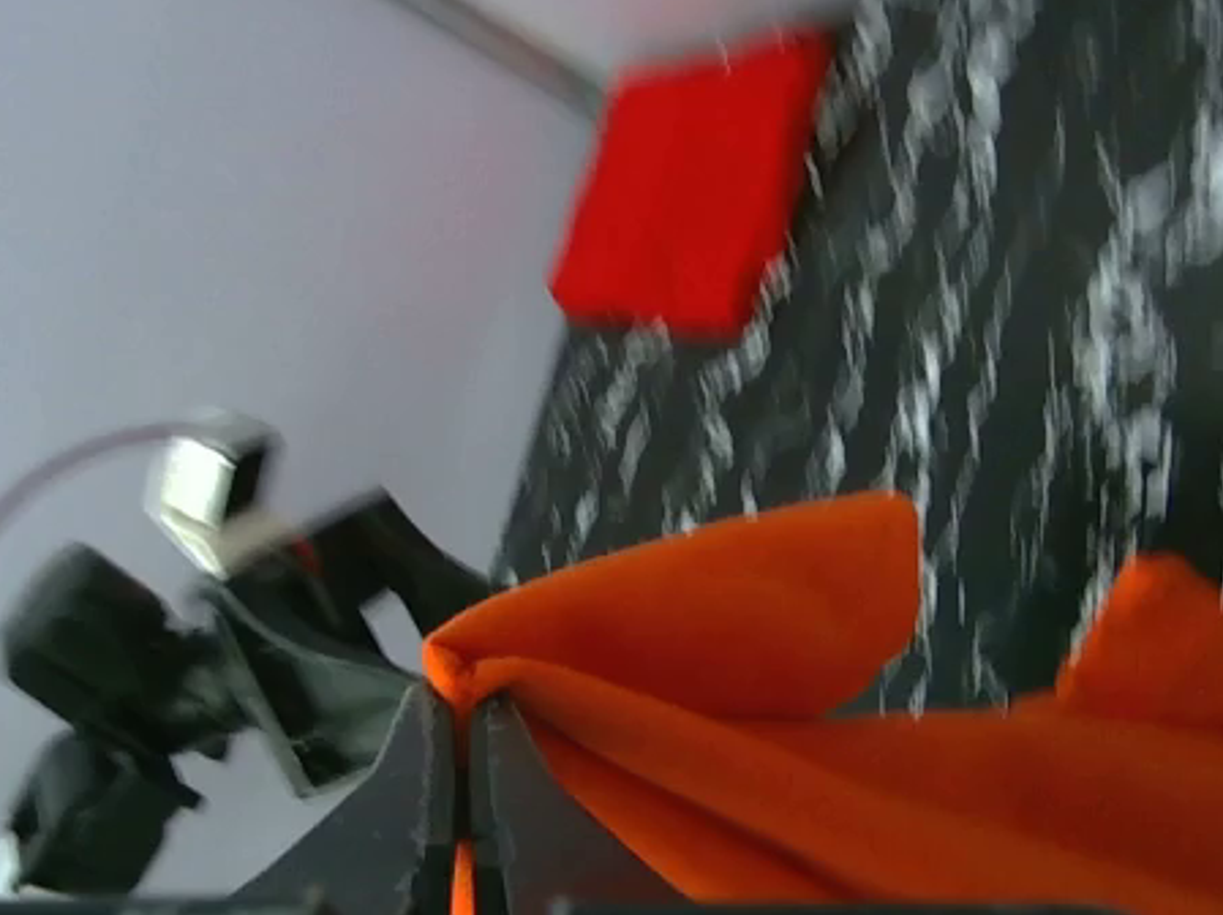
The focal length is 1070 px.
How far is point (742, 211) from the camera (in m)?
0.755
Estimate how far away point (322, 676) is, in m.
0.422
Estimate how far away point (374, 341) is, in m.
0.924
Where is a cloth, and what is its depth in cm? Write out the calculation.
Position in the image: (674, 241)
Edges: (648, 320), (738, 51)
Span in the image = sqrt((738 - 648)^2 + (320 - 51)^2) = 284 px
Physical span ≈ 20.8 cm
Distance from the camera = focal length * physical span / span in the image = 1070 * 20.8 / 284 = 78.4 cm
